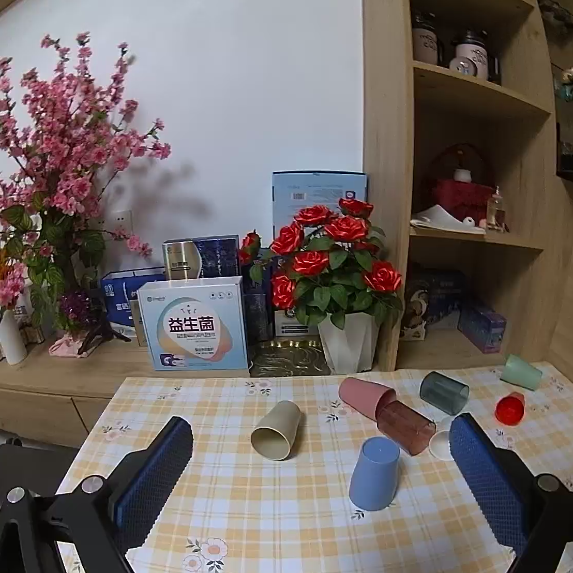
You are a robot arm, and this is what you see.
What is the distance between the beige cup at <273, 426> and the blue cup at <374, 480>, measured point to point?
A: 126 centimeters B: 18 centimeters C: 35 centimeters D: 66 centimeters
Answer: B
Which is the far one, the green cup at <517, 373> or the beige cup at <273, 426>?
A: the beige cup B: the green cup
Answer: B
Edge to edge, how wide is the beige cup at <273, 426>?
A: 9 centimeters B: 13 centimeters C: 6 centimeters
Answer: C
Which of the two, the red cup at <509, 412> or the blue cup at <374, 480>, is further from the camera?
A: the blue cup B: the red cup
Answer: B
